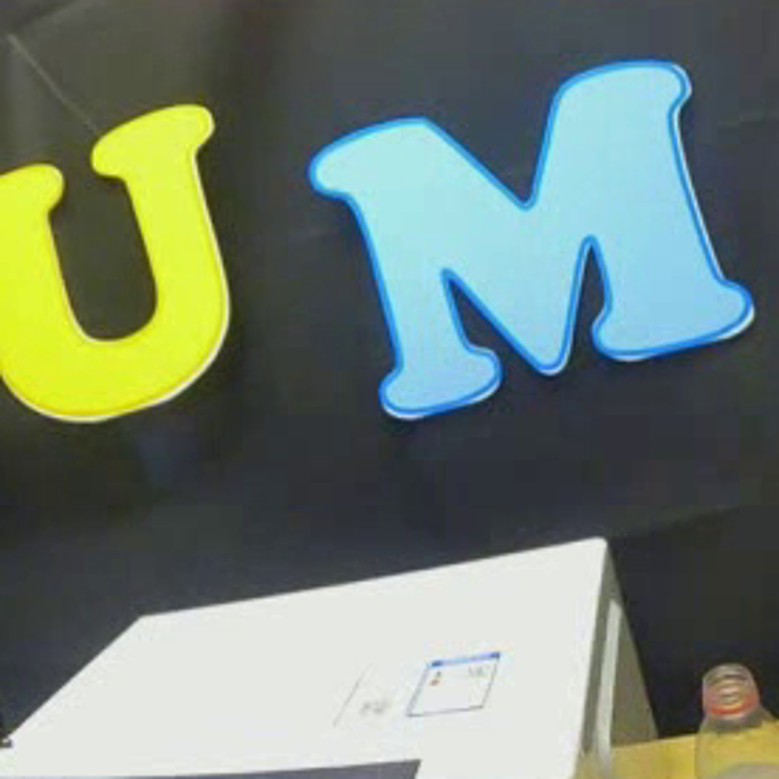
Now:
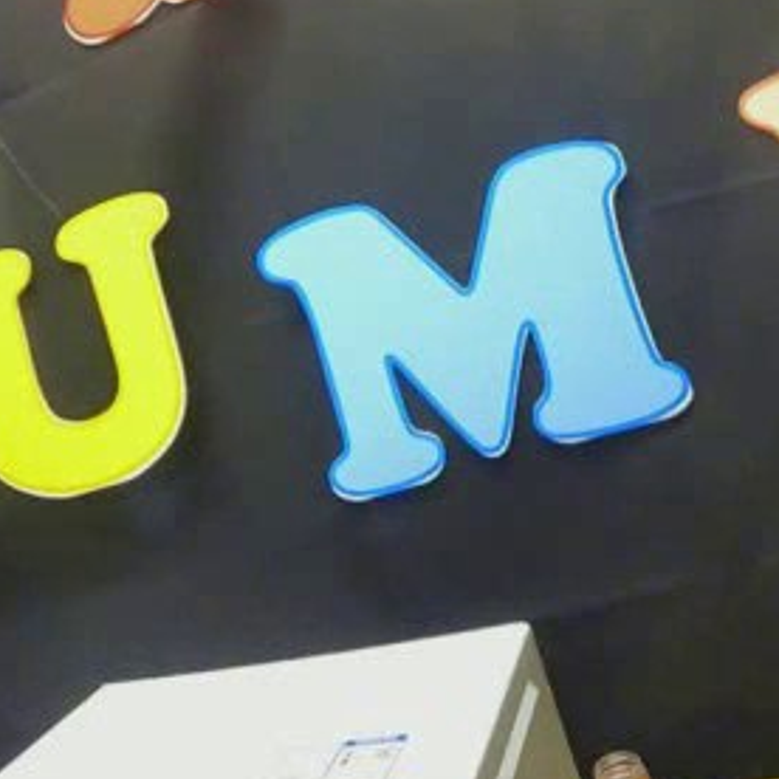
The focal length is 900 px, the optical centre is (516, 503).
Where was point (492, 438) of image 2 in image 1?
[551, 355]
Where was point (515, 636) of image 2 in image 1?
[594, 552]
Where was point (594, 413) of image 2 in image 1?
[654, 331]
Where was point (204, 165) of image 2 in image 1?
[252, 79]
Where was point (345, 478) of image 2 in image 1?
[397, 396]
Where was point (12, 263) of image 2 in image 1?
[43, 179]
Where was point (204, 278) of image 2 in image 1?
[250, 192]
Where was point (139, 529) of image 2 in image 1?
[175, 455]
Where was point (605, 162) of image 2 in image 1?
[669, 83]
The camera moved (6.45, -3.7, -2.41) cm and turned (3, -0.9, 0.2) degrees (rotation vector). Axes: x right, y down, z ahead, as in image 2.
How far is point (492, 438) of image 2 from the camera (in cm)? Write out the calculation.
Same point in image 1: (551, 355)
Lens distortion: too large to triangulate
Estimated depth ≈ 78.1 cm
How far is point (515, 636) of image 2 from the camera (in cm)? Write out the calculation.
Same point in image 1: (594, 552)
Lens distortion: too large to triangulate
Estimated depth ≈ 64.8 cm
